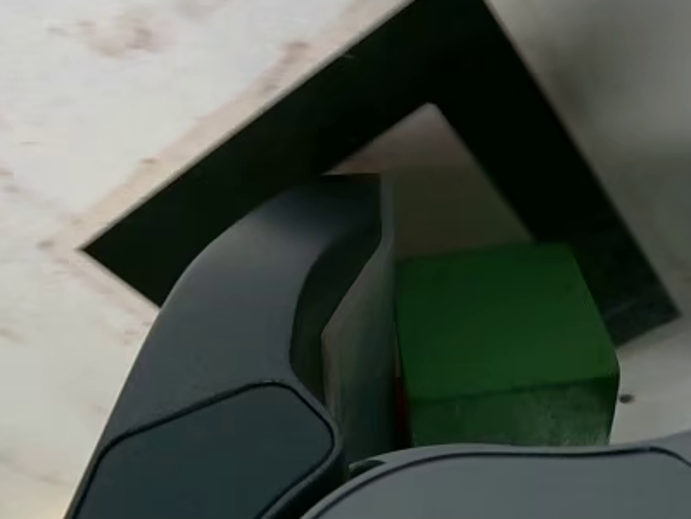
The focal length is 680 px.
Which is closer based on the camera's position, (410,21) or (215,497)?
(215,497)

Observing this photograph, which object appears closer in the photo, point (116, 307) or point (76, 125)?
point (76, 125)

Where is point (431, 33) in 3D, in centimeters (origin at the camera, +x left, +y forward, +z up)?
(-1.5, 11.9, 4.0)

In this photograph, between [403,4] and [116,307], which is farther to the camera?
[116,307]

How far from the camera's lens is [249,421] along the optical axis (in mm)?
73

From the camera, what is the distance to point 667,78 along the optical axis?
126 millimetres

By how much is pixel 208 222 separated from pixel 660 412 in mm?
141

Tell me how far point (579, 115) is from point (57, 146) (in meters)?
0.101

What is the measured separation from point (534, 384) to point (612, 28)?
0.065m

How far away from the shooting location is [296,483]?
0.218ft

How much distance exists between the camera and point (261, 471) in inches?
2.66

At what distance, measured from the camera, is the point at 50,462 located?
0.642ft

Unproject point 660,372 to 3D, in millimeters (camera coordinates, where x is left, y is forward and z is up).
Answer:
(-86, 181, -31)

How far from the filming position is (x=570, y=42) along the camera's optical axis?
12.1 cm

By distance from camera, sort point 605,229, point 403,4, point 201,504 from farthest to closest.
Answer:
point 605,229 → point 403,4 → point 201,504

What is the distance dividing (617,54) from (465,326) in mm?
58

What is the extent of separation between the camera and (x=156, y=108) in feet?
0.415

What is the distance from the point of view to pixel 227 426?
0.238 ft

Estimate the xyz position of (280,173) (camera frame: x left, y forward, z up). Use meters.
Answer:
(0.013, 0.137, 0.017)

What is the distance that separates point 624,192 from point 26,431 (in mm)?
166

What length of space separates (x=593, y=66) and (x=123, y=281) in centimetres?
10.8

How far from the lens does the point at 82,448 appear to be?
0.192m

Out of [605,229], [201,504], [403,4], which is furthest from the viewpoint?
[605,229]
